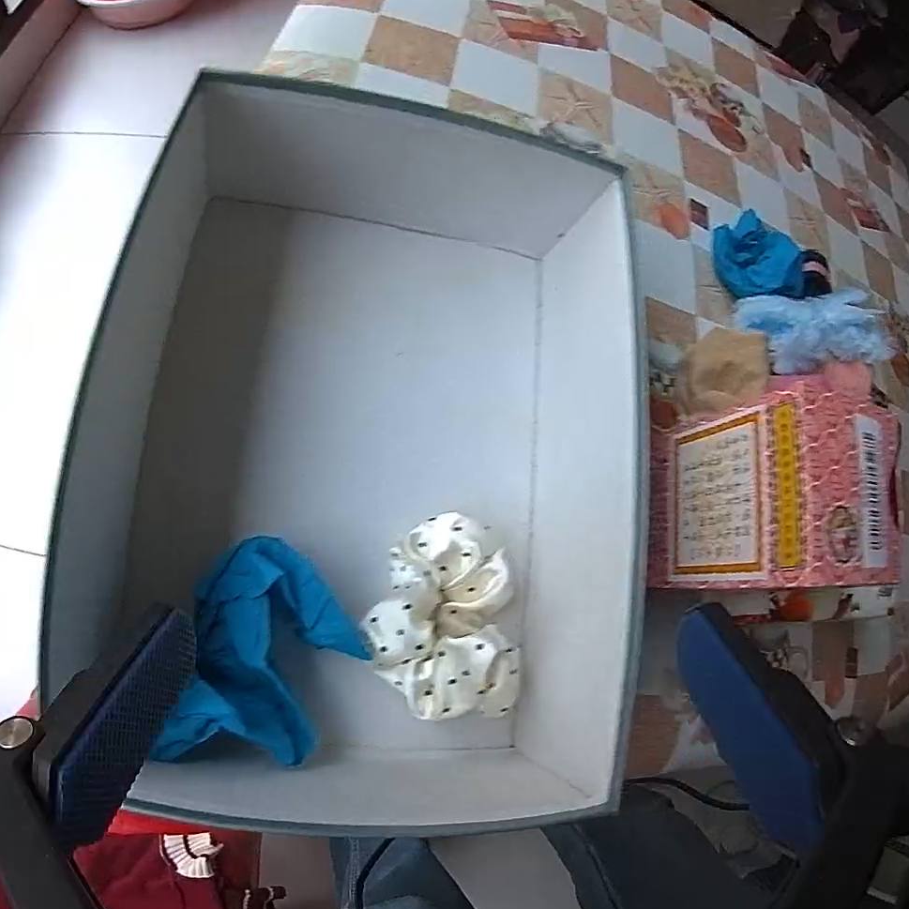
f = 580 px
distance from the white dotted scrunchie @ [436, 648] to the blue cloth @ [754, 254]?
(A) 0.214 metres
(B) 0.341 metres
B
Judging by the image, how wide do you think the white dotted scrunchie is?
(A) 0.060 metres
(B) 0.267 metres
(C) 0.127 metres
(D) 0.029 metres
A
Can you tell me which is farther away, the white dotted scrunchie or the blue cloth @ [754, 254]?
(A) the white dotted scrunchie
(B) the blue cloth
B
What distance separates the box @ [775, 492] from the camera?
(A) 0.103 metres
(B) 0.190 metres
B
